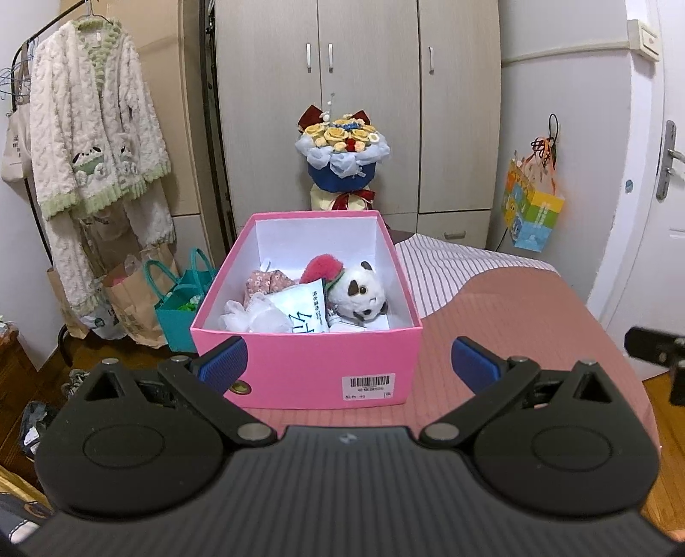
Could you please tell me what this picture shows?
A black two-fingered gripper with blue pads faces an open pink box holding a panda plush and other soft items, in a room with tall cupboards, hanging clothes and a flower bouquet.
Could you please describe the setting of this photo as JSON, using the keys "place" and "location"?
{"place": "a room in a home", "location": "indoors"}
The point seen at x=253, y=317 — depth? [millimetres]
About 301 mm
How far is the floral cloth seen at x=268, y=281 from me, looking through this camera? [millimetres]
About 402 mm
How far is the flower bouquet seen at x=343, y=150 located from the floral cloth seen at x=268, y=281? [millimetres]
About 526 mm
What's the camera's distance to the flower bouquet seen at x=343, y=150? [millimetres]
About 808 mm
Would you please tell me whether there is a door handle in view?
Yes, there is a door handle on the right.
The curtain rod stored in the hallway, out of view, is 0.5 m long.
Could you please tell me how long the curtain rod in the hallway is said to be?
0.5 m long
